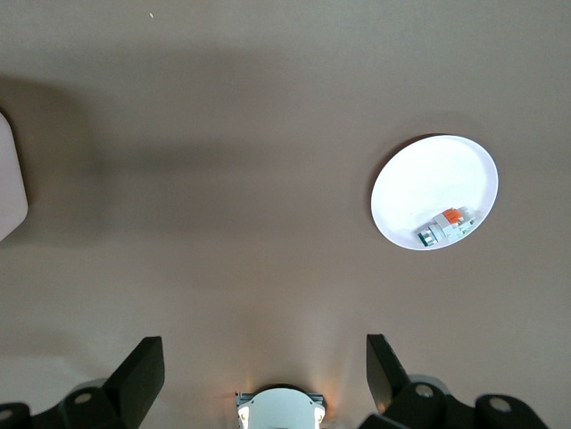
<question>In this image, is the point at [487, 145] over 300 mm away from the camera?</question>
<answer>Yep.</answer>
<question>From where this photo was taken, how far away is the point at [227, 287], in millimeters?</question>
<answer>604 mm from the camera.</answer>
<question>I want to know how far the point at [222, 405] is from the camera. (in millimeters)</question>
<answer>It's 758 mm away.</answer>
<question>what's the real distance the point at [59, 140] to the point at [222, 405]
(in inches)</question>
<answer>My estimate is 24.3 in.</answer>
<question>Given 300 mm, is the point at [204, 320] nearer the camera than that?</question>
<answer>Nope.</answer>
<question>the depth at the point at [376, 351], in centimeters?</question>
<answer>About 13.1 cm from the camera.</answer>
